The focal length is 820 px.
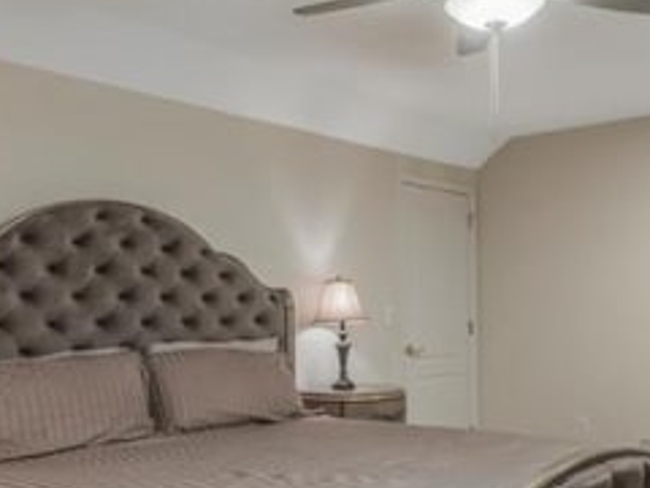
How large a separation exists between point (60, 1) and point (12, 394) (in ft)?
5.29

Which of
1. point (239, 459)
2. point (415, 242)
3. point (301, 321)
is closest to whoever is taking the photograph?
point (239, 459)

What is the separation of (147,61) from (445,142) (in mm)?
2391

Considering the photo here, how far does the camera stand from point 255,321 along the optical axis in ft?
13.8

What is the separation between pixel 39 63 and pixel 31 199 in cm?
58

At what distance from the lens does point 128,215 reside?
3768mm

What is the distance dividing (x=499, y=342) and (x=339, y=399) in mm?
2049

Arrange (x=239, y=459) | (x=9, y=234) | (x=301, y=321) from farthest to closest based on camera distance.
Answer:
1. (x=301, y=321)
2. (x=9, y=234)
3. (x=239, y=459)

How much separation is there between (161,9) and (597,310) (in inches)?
136

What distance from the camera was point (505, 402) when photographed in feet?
19.2

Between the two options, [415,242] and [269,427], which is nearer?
[269,427]

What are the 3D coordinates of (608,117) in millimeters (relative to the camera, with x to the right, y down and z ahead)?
(1859, -813, 5379)

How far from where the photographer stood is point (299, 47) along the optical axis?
159 inches

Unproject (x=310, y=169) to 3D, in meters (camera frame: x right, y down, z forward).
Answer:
(-0.08, -0.42, 4.81)

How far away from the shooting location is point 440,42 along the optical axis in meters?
3.97

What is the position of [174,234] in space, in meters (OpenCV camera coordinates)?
(-0.70, -0.04, 3.94)

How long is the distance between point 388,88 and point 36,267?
2252mm

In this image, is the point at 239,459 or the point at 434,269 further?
the point at 434,269

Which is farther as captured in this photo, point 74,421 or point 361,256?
point 361,256

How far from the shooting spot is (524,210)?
5.83m

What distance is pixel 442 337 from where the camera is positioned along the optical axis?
18.8ft

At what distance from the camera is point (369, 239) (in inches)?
203

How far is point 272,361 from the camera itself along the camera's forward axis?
12.7 ft
